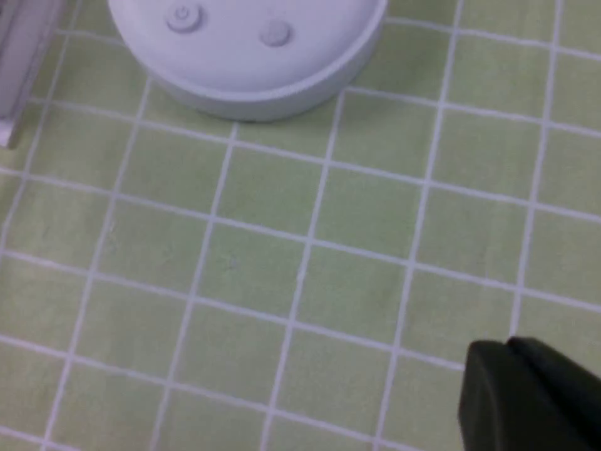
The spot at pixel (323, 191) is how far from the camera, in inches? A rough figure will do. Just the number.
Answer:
11
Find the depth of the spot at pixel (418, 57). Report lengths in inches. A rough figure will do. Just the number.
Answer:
11
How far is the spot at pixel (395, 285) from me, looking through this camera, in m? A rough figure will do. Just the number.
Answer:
0.26
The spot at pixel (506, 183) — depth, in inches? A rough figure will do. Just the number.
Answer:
10
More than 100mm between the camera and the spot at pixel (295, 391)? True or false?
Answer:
true
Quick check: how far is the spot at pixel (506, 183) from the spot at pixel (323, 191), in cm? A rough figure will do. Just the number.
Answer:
9
